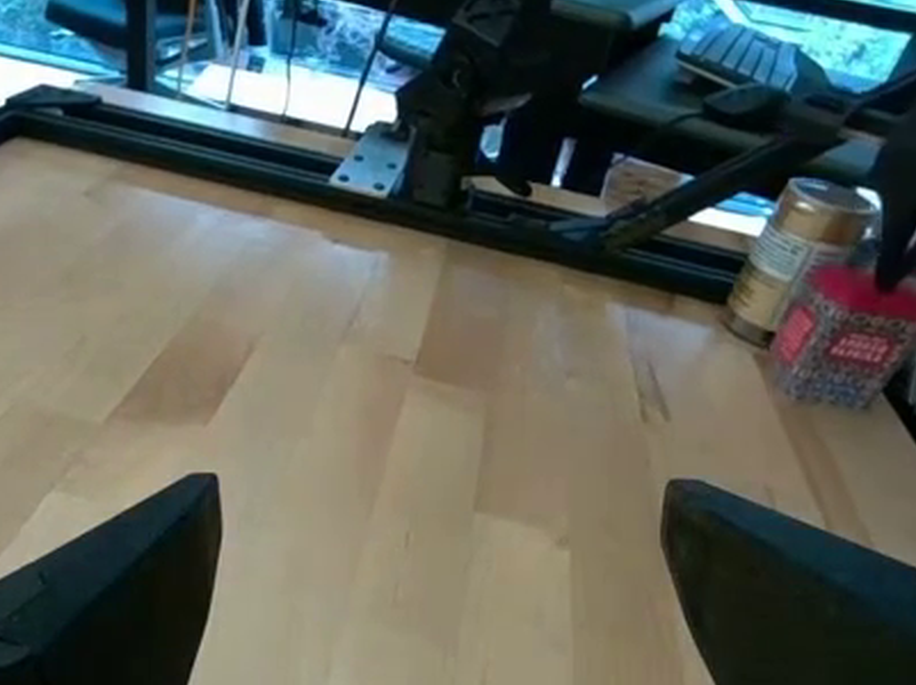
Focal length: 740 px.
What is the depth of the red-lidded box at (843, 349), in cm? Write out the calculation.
True size ≈ 8.4 cm
Opposite edges: (821, 400), (874, 281)
Size in pixels = √((874 − 821)² + (400 − 281)²) = 130 px
Depth = focal length × true size ÷ size in pixels = 740 × 8.4 ÷ 130 = 47.8 cm
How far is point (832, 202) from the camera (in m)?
0.489
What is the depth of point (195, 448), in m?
0.367
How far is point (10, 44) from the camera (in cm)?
308.4
